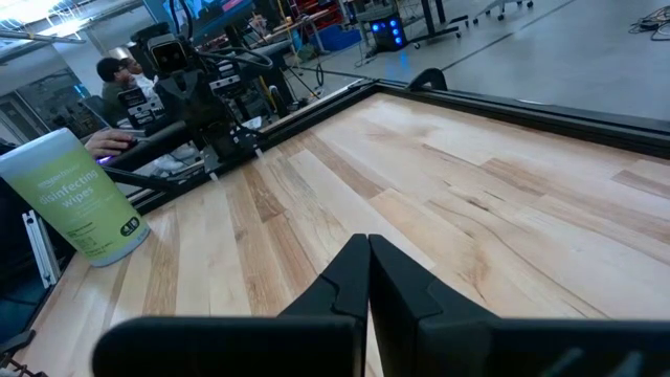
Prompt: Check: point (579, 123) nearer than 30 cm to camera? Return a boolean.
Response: false

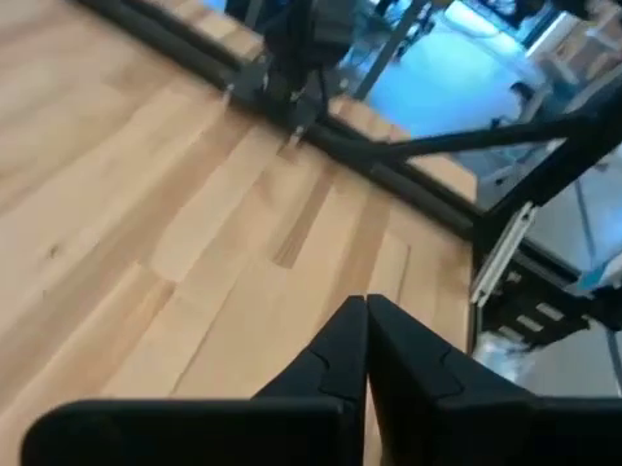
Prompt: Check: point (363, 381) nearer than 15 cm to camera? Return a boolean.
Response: true

